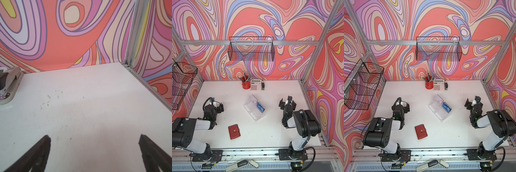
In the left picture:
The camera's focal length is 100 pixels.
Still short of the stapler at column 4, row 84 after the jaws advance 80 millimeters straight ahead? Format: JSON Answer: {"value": true}
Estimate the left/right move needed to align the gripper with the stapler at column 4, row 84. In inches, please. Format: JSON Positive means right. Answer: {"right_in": -9.2}
